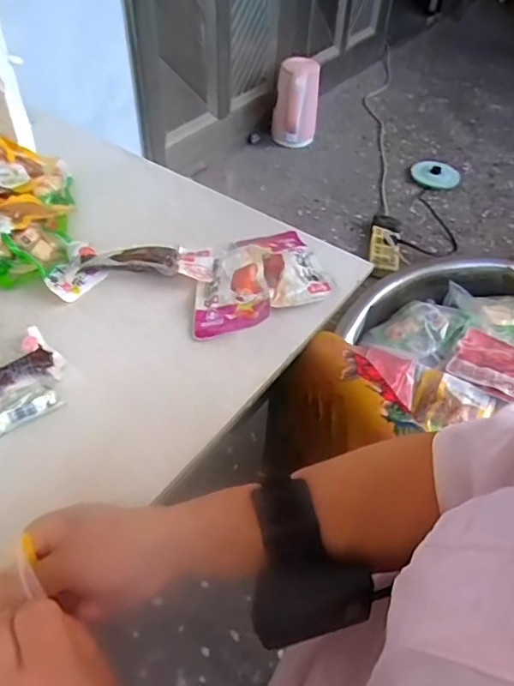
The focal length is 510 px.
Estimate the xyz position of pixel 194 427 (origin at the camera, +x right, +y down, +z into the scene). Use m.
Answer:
(-0.056, 0.075, 0.459)

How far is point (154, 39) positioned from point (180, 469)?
1.208 m

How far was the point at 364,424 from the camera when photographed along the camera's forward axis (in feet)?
1.654

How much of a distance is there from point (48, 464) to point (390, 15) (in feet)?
8.129

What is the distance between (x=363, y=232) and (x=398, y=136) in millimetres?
643

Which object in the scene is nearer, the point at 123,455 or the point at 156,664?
the point at 123,455

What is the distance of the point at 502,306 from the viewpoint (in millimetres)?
1001

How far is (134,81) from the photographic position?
125.3cm

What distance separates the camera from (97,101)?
117.5 cm

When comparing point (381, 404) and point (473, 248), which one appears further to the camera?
point (473, 248)

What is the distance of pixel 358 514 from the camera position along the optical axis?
0.315 m

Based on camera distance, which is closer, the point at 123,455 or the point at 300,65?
the point at 123,455

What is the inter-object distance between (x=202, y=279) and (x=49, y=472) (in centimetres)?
26.0

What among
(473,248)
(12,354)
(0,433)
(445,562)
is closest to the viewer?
(445,562)

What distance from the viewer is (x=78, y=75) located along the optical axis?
1.121 m

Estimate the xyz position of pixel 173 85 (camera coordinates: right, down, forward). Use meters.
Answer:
(-0.228, -0.704, 1.402)

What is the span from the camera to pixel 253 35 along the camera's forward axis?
5.162ft

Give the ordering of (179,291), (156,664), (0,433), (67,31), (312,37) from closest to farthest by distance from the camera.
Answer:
(0,433), (179,291), (156,664), (67,31), (312,37)

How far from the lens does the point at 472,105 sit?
6.845 ft

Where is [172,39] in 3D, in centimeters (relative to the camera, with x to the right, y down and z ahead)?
(-21.9, -78.6, 133.1)

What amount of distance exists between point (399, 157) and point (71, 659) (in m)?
1.771

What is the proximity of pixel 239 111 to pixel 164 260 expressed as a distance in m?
1.256

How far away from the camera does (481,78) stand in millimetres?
2219
